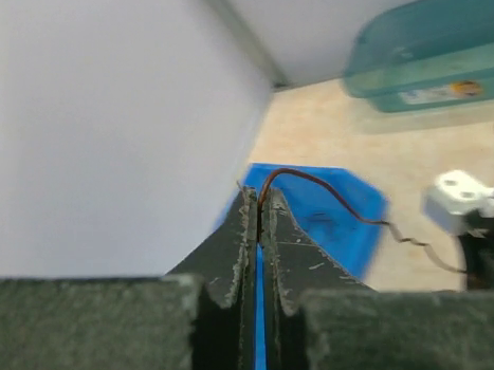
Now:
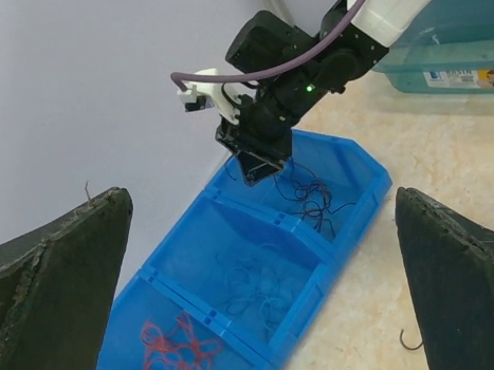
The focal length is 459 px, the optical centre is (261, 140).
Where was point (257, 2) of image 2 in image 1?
[234, 46]
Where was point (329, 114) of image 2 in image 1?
[319, 144]
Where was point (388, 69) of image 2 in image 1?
[367, 93]
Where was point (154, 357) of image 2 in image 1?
out of view
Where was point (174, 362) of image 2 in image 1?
out of view
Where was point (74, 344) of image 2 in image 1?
on the gripper
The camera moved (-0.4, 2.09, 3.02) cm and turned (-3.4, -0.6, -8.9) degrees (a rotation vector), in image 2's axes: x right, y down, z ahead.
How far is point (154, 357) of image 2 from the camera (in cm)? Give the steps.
Match in image 1: out of view, so can't triangulate
Depth by eye ≈ 67.1 cm
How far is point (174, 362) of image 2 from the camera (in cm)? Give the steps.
Match in image 1: out of view, so can't triangulate
Depth by eye ≈ 66.1 cm
